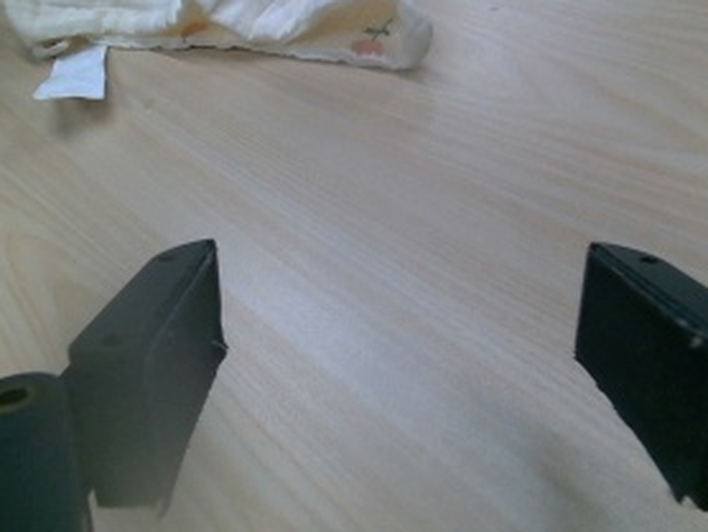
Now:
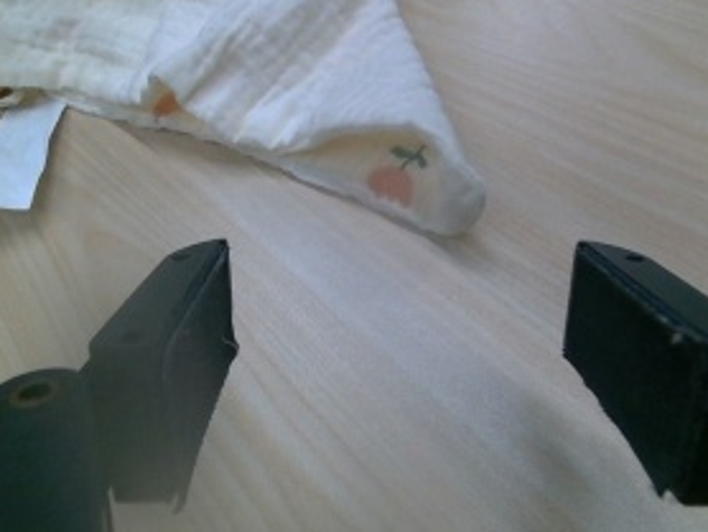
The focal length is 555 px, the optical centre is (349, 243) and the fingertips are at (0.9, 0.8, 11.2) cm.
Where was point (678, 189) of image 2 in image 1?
[606, 209]
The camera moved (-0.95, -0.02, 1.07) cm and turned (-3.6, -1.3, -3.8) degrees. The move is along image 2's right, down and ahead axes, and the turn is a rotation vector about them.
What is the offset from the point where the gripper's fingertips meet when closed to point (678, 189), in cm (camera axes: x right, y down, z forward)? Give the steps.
Same point in image 1: (606, 209)
Lens distortion: small
Corrected for the turn = (606, 209) rotated by (3.6, 1.3, 3.8) degrees = (626, 191)
Parallax in x = 626 − 678 = -52 px
Pixels from centre = 626 − 349 = 277 px
Depth = (focal length × move right − pixels from centre × move ahead) ÷ parallax = (555 × (-0.95) − 277 × 1.07) ÷ (-52) = (-527.25 − 296.39) ÷ (-52) = -823.64 ÷ (-52) = 15.8 cm
Right of the camera = (x − centre x) × depth ÷ focal length = (678 − 349) × 15.8 ÷ 555 = 9.4 cm
Down from the camera = (y − centre y) × depth ÷ focal length = (189 − 243) × 15.8 ÷ 555 = -1.5 cm
From the fingertips = (right, down, depth) − fingertips = (9.4, -1.5, 15.8) − (0.9, 0.8, 11.2) = (8.5, -2.3, 4.6) cm
Between the fingers? no
